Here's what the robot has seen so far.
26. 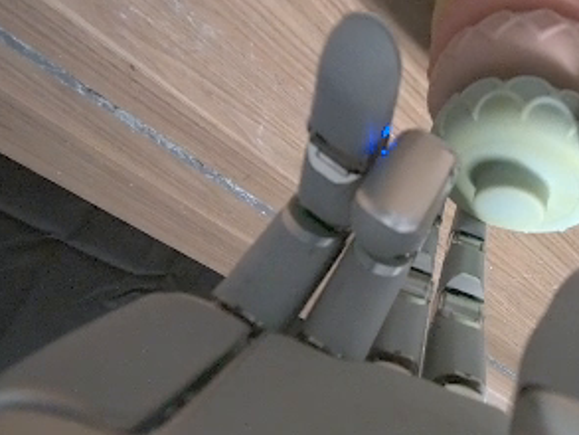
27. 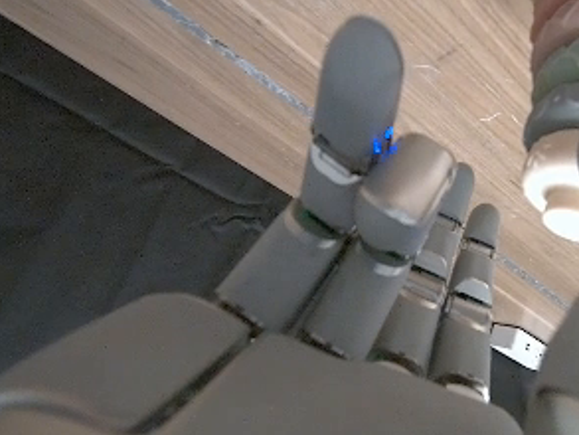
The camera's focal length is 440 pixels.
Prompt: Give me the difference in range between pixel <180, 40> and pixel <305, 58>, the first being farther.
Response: ~8.2 centimeters

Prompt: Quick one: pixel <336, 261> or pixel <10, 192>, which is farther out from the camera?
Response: pixel <10, 192>

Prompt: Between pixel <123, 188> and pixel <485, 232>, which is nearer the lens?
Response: pixel <485, 232>

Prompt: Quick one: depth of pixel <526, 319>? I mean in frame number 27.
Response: ~68.7 centimeters

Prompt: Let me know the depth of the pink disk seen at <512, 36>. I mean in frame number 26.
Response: ~12.2 centimeters

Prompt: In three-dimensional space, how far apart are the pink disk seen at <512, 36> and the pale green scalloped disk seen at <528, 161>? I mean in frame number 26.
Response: ~3.5 centimeters

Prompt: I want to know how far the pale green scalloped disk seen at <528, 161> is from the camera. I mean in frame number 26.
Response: ~11.7 centimeters

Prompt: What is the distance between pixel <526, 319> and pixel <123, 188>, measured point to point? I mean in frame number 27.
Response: ~62.7 centimeters

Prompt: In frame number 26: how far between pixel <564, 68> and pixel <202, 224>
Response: ~45.5 centimeters

